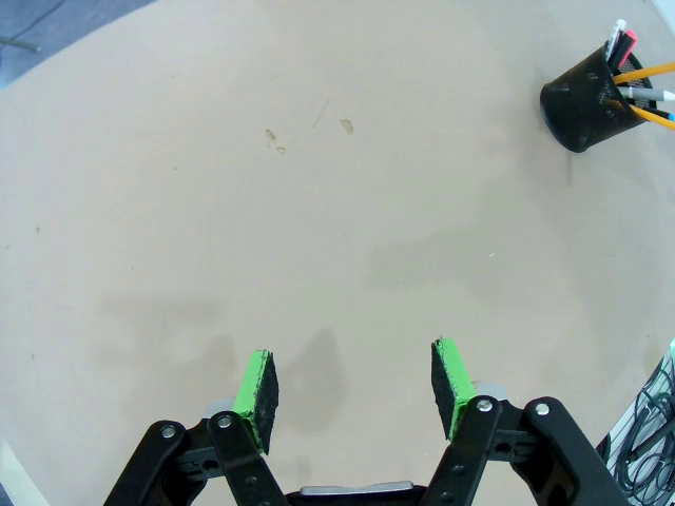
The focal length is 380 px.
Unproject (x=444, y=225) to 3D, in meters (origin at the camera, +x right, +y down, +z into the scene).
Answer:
(0.084, -0.026, 0.290)

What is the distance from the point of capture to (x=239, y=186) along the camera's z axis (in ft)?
0.852

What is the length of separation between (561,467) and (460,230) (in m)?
0.237

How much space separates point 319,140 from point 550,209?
0.719ft

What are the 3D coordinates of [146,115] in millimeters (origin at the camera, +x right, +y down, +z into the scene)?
(-143, -107, 248)

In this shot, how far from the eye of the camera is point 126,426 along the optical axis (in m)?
0.228

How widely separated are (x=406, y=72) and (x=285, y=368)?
0.841 ft

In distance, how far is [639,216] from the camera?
350mm

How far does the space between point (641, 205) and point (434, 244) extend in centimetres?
30.5

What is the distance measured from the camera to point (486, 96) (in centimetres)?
31.1

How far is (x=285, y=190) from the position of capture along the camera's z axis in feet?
0.873

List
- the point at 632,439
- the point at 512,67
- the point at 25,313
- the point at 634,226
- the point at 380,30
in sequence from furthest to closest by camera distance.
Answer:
1. the point at 632,439
2. the point at 634,226
3. the point at 512,67
4. the point at 380,30
5. the point at 25,313

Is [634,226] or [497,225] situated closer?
[497,225]

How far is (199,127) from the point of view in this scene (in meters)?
0.257

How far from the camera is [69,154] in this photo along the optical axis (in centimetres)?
23.3

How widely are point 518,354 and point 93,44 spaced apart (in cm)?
45.3

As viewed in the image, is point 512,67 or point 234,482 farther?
point 512,67

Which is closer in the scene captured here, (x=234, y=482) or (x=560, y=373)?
(x=234, y=482)

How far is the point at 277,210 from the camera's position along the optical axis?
26.4 centimetres

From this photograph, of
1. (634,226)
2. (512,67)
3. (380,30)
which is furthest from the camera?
(634,226)

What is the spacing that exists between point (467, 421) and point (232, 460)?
0.060 metres

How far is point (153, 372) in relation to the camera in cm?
23.6

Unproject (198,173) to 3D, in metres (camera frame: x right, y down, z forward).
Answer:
(-0.098, -0.060, 0.254)
